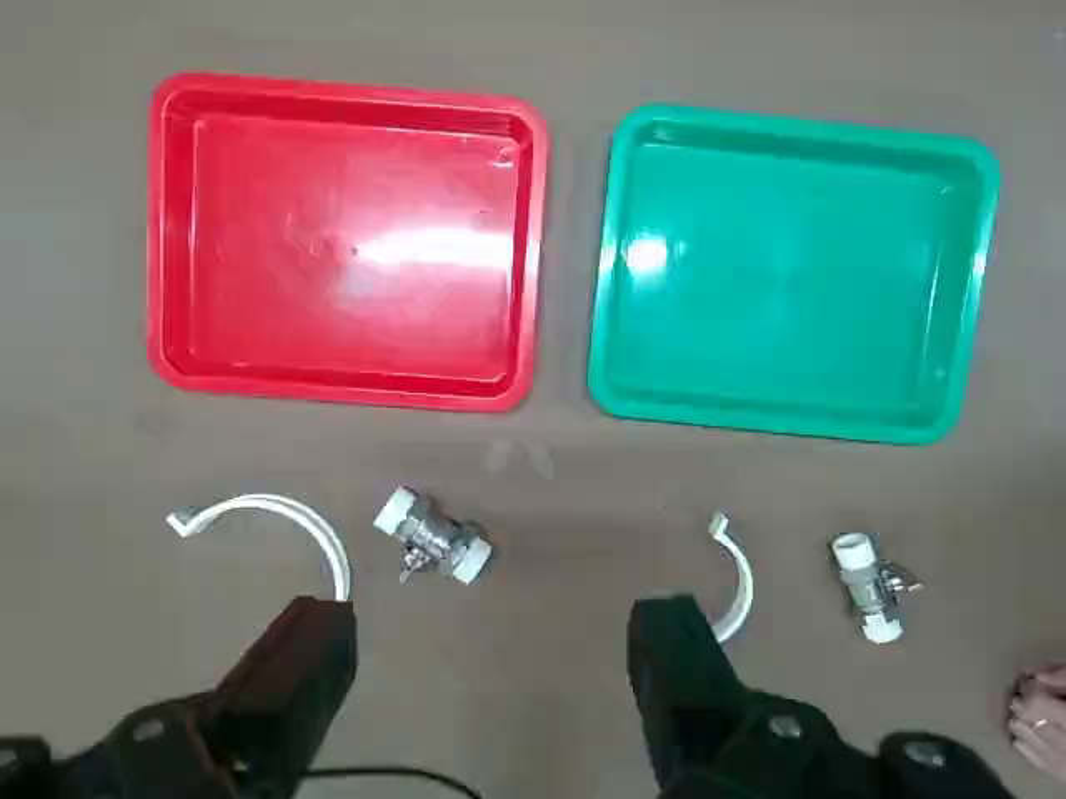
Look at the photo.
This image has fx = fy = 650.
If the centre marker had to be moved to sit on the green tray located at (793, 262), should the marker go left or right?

right

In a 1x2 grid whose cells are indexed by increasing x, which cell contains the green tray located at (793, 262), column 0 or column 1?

column 1

